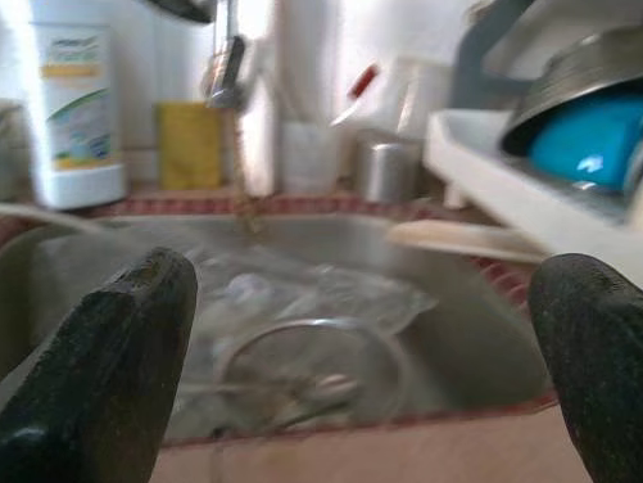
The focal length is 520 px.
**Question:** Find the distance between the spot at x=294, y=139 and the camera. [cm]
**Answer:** 53.4

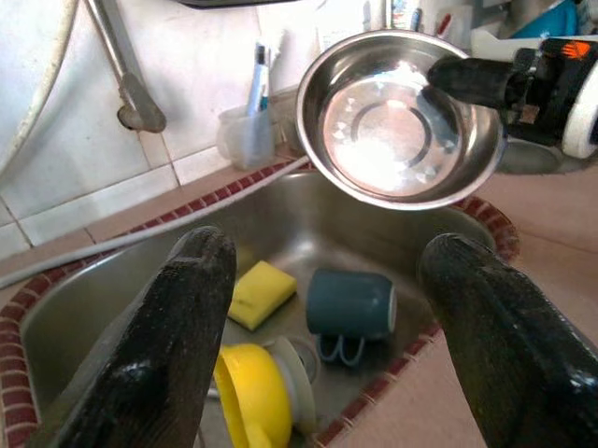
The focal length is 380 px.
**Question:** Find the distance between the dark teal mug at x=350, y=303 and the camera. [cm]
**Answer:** 41.5

